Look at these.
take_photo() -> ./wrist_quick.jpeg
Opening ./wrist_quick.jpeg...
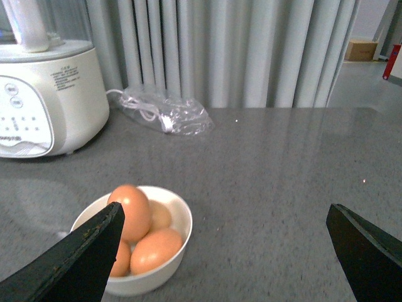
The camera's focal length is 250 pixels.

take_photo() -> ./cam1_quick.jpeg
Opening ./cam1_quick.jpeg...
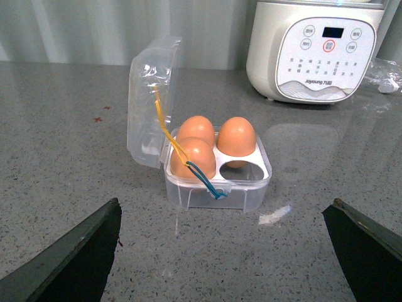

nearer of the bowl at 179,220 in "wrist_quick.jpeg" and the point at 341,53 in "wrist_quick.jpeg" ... The bowl at 179,220 in "wrist_quick.jpeg"
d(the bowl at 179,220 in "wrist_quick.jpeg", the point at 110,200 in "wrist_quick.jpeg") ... 3.2 inches
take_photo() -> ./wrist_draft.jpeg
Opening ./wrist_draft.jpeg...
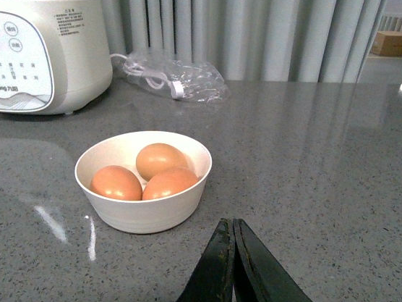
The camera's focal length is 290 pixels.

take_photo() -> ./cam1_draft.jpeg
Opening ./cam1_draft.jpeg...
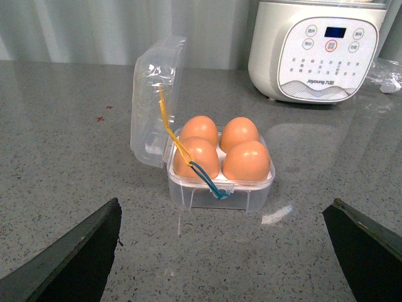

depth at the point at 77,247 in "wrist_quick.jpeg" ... 2.9 inches
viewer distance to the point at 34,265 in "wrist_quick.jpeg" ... 2.6 inches
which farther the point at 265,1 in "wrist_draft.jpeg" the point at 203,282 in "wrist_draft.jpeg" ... The point at 265,1 in "wrist_draft.jpeg"
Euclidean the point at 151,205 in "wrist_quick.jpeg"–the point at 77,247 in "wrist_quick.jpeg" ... 8.2 inches
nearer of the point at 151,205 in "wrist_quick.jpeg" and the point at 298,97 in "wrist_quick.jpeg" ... The point at 151,205 in "wrist_quick.jpeg"
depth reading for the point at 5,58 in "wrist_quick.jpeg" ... 13.3 inches
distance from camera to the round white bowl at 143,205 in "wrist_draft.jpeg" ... 8.2 inches
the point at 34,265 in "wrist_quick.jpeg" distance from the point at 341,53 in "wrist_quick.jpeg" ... 28.3 inches
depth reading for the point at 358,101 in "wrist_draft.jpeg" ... 22.1 inches
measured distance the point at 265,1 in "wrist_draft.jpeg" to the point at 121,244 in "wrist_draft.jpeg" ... 23.1 inches
